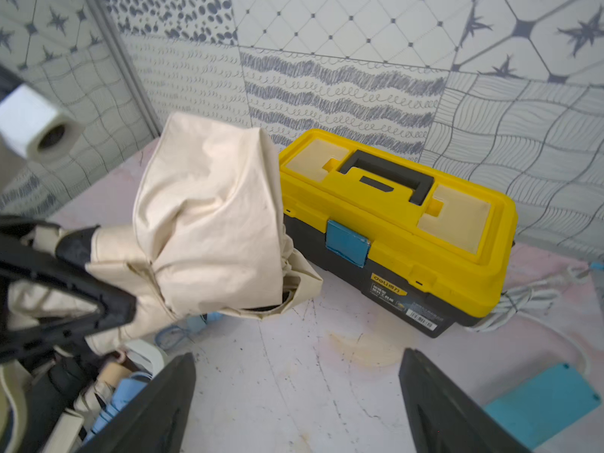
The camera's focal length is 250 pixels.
Give the two-axis move, ignoring depth, that centers the gripper on the cloth located at (x=204, y=253). Use m. Format: JSON Positive means right and down. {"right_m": -0.049, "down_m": -0.014}
Would the hand remain short of the cloth located at (x=204, y=253) following a 0.09 metres forward move along its axis? Format: JSON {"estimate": false}
Does the yellow-lidded black toolbox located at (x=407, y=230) sit on the left-hand side of the gripper in this picture? Format: JSON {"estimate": false}
If the hand keeps moving straight where it points, how far until the fingertips are level with the yellow-lidded black toolbox (m)? Format: JSON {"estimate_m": 0.215}
